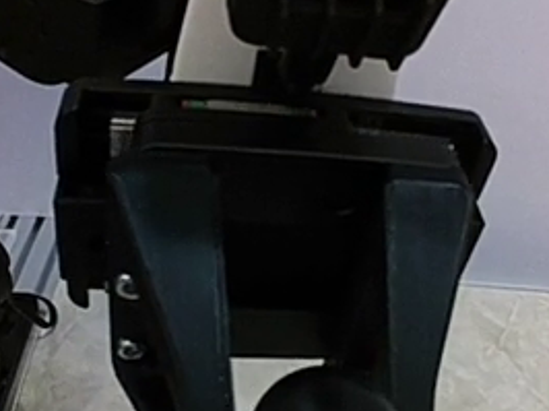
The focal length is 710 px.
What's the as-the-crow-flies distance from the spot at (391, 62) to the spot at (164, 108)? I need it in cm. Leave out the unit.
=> 5.1
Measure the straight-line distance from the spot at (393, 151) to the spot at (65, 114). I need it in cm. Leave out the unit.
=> 7.2
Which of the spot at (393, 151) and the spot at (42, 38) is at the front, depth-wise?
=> spot at (393, 151)
